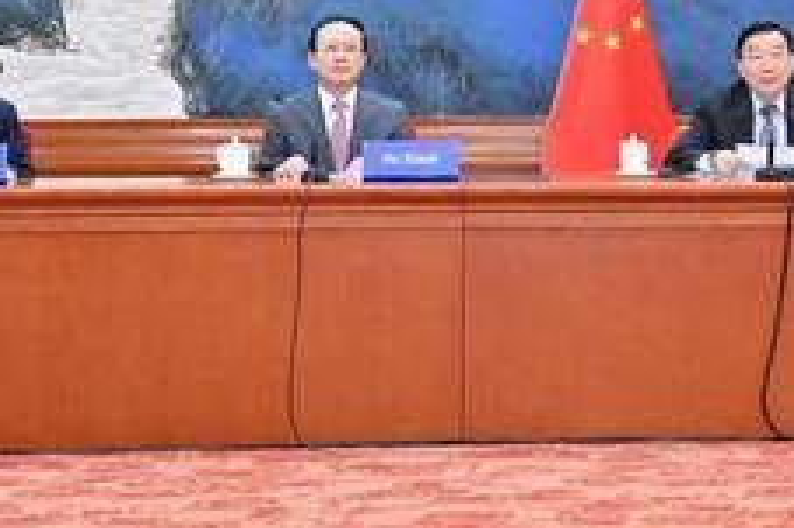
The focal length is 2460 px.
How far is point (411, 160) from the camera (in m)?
6.41
